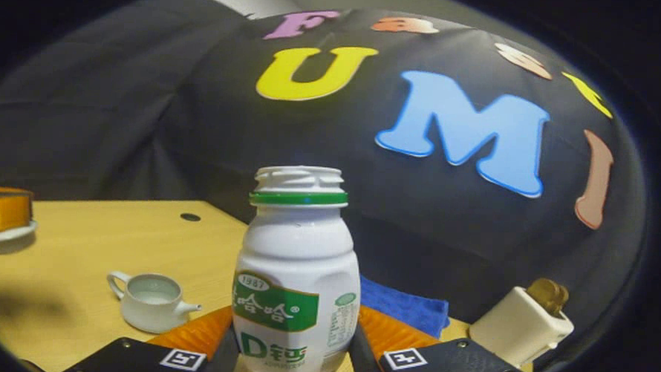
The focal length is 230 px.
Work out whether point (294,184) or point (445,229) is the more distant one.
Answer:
point (445,229)
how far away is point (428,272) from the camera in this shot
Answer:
39.2 centimeters
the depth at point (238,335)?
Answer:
8.2 centimeters
